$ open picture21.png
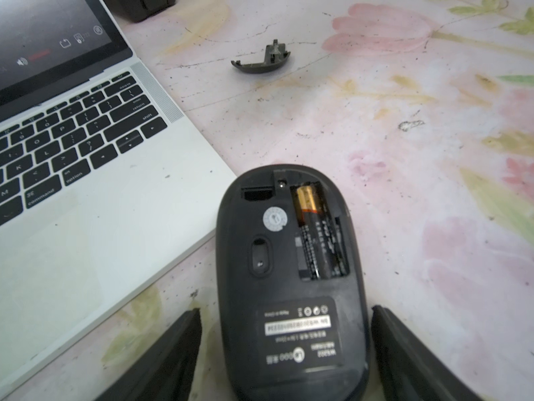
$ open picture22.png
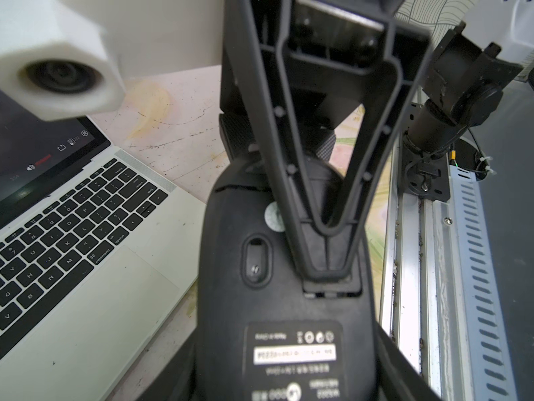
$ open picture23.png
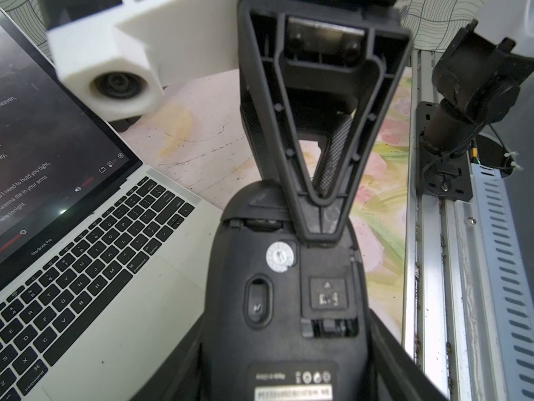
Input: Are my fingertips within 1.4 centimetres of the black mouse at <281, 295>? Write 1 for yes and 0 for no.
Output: 0
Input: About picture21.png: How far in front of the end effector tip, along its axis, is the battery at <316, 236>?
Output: 1.5 centimetres
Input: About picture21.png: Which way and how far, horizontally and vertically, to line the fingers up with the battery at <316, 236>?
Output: Right by 1.3 centimetres and up by 3.1 centimetres
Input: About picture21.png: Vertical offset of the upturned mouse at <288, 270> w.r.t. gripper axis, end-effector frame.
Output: Up by 2.3 centimetres
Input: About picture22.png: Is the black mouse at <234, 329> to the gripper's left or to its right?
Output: Left
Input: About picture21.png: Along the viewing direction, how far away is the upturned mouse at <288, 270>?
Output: 8.9 centimetres
